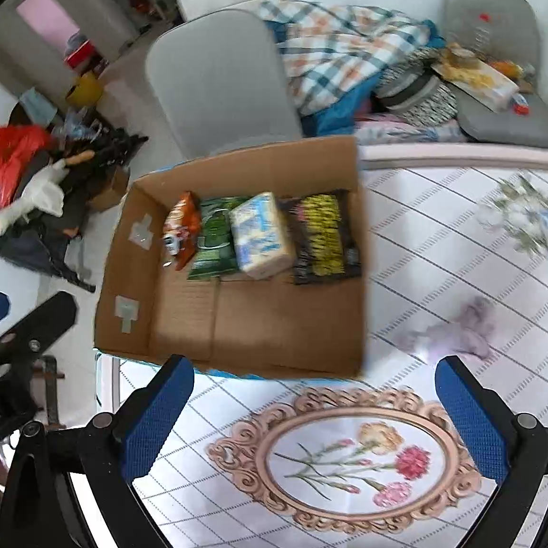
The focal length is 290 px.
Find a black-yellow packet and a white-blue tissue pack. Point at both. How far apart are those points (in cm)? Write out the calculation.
Black-yellow packet: at (322, 236), depth ≈ 34.2 cm
White-blue tissue pack: at (261, 234), depth ≈ 33.4 cm
Offset across the image ≈ 7.2 cm
Depth offset = 34.2 - 33.4 = 0.8 cm
Distance = sqrt(offset across the image^2 + depth offset^2) = sqrt(7.2^2 + 0.8^2) = 7.2 cm
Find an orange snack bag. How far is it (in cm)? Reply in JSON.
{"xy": [180, 226], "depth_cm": 36.5}
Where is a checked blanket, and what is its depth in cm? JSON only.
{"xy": [344, 41], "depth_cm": 67.1}
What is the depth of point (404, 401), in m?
0.299
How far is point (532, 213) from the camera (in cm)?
32.1
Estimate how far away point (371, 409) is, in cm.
30.4
